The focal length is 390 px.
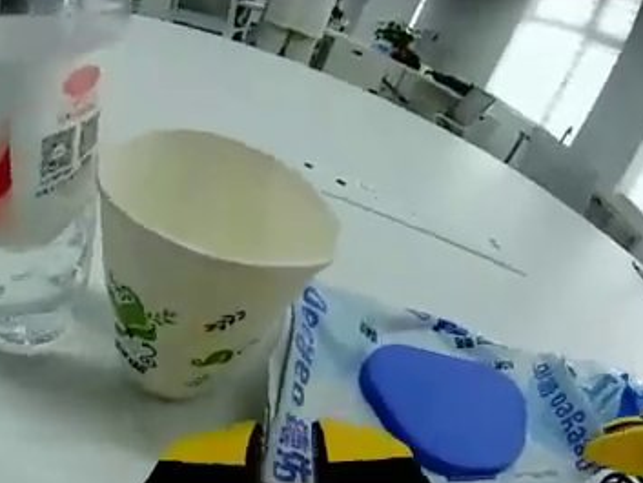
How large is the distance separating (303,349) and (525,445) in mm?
146

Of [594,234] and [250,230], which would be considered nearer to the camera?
[250,230]

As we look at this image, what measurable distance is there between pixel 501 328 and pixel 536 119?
148.71 inches

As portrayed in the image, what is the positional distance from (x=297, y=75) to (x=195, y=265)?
0.687 metres

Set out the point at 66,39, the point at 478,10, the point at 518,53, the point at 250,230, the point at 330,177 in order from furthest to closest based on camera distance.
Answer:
1. the point at 478,10
2. the point at 518,53
3. the point at 330,177
4. the point at 250,230
5. the point at 66,39

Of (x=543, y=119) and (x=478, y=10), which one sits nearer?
(x=543, y=119)

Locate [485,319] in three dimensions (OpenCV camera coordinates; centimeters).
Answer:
(12.8, 5.9, 27.4)

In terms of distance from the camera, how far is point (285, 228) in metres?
0.122

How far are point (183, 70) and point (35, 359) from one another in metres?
0.443

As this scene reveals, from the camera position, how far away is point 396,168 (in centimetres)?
45.5

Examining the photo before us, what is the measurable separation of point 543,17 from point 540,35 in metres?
0.273

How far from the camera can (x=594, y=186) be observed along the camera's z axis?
1415mm

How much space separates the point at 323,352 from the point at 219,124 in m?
0.265

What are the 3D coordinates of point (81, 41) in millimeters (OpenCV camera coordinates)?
(-54, -47, 66)

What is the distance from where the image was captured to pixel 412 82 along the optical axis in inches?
120.22

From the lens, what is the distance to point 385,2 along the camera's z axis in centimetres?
479.4

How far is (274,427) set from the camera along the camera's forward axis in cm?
12.4

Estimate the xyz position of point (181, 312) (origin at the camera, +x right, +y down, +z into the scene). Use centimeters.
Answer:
(-3.7, 1.9, 9.5)

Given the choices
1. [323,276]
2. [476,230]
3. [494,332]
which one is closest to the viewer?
[323,276]

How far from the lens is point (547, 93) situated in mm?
3124

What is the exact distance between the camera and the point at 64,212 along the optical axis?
88mm

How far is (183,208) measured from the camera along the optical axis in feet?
0.394

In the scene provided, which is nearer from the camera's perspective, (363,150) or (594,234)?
(363,150)
